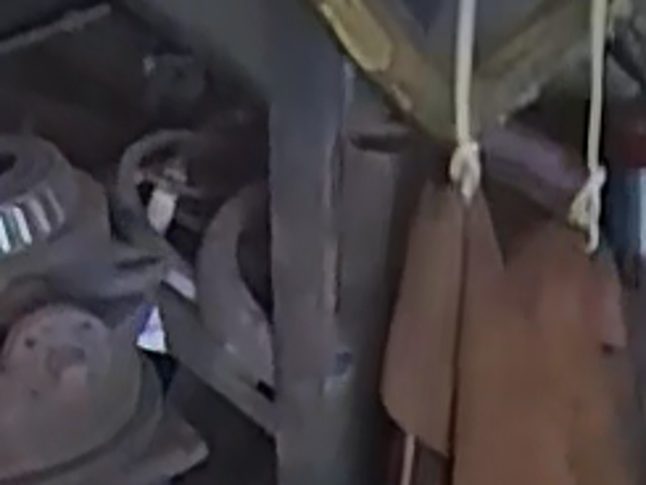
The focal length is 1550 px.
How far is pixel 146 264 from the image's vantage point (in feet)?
3.110

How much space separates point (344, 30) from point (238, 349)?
262 mm

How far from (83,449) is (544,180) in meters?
0.455

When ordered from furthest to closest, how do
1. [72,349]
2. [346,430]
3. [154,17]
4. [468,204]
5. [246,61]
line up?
[154,17] → [246,61] → [346,430] → [72,349] → [468,204]

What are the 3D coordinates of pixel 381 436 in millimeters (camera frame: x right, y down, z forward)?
(35, 117, 937)

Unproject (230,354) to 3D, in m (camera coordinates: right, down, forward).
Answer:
(-0.059, 0.072, 0.992)

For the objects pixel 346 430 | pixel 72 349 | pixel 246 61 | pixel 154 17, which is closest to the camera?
pixel 72 349

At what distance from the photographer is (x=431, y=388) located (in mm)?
770

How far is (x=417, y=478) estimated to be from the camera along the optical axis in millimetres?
811

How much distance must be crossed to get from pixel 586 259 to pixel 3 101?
73.8 cm

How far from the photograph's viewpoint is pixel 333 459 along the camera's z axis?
38.54 inches

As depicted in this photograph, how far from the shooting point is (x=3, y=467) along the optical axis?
0.883 metres

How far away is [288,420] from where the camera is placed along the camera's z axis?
38.85 inches

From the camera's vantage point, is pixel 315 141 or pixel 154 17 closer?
pixel 315 141

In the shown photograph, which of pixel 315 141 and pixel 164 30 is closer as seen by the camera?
pixel 315 141

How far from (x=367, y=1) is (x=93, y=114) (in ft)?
1.963

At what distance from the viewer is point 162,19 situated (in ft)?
4.216

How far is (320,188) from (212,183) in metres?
0.227

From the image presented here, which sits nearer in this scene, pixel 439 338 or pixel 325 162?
pixel 439 338

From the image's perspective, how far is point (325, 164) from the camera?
87.3 cm

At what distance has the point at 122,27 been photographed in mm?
1396

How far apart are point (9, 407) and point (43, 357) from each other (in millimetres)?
40

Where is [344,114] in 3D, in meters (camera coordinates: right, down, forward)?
(0.011, -0.069, 0.840)
